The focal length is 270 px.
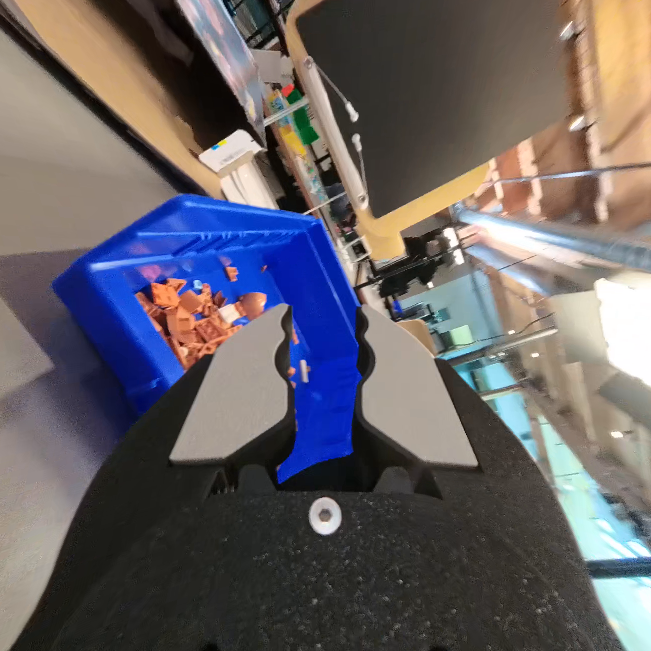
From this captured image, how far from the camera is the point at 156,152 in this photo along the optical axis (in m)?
0.253

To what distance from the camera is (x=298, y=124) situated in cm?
170.1

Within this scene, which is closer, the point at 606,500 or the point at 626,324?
the point at 626,324

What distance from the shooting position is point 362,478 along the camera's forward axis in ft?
0.507

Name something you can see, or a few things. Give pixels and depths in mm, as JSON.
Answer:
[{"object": "blue bin", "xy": [211, 218], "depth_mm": 148}]

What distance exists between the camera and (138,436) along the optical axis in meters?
0.067

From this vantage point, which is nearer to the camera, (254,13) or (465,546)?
(465,546)

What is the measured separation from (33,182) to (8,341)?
0.101 m

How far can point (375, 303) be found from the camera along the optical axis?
2022 millimetres

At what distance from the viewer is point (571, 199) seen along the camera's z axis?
3648 mm

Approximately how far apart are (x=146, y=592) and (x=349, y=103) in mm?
514

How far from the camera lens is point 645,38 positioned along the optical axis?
2.175 meters

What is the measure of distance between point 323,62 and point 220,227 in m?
0.386

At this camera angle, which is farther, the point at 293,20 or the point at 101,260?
the point at 293,20

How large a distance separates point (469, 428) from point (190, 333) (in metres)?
0.200

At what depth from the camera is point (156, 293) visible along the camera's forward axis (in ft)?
0.633

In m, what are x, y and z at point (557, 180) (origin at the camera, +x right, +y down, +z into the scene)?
(3.064, -1.911, 3.601)

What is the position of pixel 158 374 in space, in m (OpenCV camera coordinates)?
(-0.083, 0.024, 0.135)
